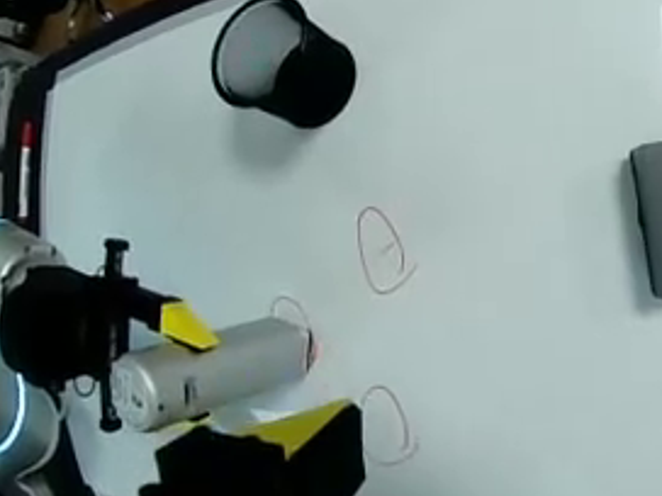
The z-distance from the camera to pixel (427, 35) is 40.1 cm.
Looking through the camera, pixel (380, 482) is about 43.2 cm away.
Between pixel (543, 246) and pixel (174, 151), the one lying at greater depth is pixel (174, 151).
The range from the camera to the probe located at (225, 363) is 34.6 cm.
The distance from the camera to pixel (432, 460) is 40.8 cm.
Looking through the camera, pixel (470, 205) is about 38.5 cm away.
Relative to the camera, pixel (127, 331) sits at a depth of 38.0 cm.
